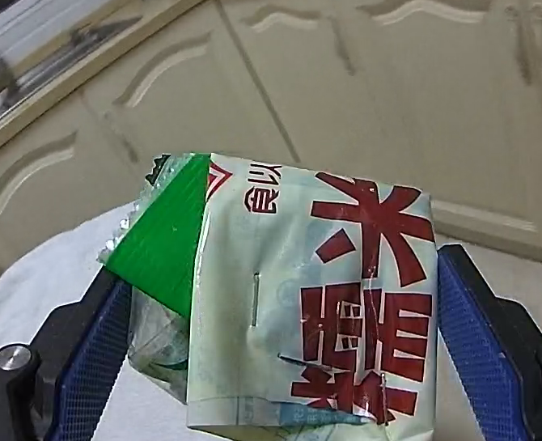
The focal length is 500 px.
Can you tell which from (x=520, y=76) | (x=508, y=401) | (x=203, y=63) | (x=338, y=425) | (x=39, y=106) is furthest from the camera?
(x=203, y=63)

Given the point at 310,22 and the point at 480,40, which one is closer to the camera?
the point at 480,40

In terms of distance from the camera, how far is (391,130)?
1101 millimetres

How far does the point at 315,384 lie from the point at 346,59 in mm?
1008

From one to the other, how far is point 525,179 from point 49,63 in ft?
4.261

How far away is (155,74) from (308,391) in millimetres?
1160

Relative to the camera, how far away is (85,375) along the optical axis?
0.278 feet

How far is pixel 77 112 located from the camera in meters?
1.070

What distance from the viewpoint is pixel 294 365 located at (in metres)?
0.102

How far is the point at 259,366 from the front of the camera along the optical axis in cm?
10.1

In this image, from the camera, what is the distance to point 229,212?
0.358ft

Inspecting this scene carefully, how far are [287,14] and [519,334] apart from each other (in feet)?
3.535

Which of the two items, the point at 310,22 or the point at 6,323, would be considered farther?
the point at 310,22

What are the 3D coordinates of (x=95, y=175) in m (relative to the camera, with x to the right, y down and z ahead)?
(-0.418, -0.097, 1.135)

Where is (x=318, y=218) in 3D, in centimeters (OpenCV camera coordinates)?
(1.0, 0.0, 11.1)

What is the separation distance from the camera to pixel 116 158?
3.796 feet

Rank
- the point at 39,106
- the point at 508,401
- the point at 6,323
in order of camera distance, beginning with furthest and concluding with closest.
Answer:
the point at 39,106 > the point at 6,323 > the point at 508,401

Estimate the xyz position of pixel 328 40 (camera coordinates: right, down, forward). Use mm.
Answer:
(125, -386, 1021)

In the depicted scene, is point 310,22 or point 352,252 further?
point 310,22

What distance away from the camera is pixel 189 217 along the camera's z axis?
0.111 metres

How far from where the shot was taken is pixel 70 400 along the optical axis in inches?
3.04

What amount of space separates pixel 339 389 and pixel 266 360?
0.68 inches

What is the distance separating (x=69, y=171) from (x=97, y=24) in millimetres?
637
